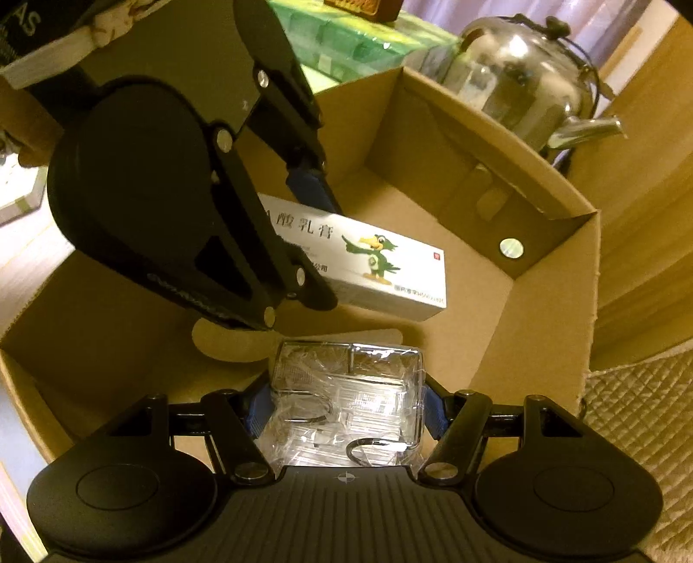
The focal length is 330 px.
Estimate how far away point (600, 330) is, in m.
0.588
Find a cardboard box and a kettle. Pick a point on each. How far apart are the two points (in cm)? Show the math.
Cardboard box: pixel (352, 253), depth ≈ 16.6 cm
Kettle: pixel (520, 71), depth ≈ 29.5 cm
Difference across the image ≈ 35.0 cm
Depth difference = 29.5 - 16.6 = 12.9 cm
Distance = √(difference across the image² + depth difference²) = √(35.0² + 12.9²) = 37.3 cm
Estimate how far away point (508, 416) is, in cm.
8.6
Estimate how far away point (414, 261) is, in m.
0.179
